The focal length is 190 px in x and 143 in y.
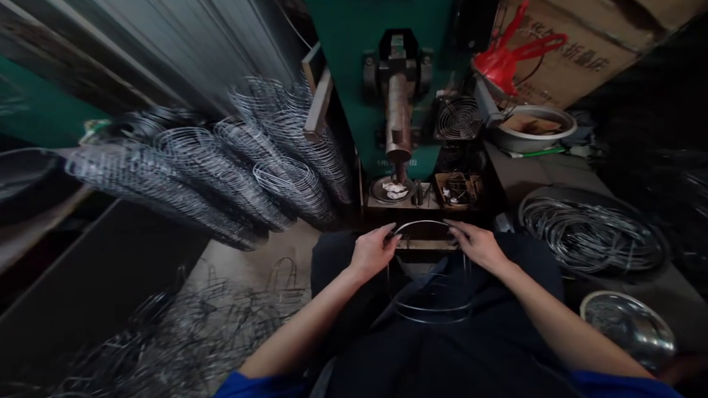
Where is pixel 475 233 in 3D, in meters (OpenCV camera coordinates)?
(0.229, 0.086, 0.329)

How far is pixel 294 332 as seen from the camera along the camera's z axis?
0.311 meters

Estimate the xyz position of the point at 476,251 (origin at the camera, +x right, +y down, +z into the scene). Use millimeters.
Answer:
(223, 127, 319)

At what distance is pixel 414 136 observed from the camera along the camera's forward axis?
0.662m

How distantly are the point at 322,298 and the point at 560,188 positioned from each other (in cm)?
80.0

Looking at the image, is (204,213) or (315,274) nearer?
(315,274)

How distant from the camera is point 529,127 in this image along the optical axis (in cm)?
63.6

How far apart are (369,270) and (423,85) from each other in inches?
21.31

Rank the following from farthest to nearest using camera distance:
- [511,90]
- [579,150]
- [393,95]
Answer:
[579,150] → [511,90] → [393,95]

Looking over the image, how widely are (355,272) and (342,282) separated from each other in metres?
0.028

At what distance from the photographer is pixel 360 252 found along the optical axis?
353 mm

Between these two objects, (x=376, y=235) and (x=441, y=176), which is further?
(x=441, y=176)

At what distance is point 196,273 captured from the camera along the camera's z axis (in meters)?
1.204

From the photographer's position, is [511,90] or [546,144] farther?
[546,144]

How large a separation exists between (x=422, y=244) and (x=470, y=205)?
0.320 m

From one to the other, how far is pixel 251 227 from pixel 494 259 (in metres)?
1.127

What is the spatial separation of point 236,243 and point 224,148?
28.11 inches

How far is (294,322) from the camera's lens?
12.42 inches

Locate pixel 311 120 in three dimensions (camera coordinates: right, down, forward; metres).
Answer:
(-0.089, -0.223, 0.436)

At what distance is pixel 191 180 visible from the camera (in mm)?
757

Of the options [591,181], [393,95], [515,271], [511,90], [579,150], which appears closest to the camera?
[515,271]

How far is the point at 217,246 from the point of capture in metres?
1.204

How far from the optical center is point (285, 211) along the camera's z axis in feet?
3.592
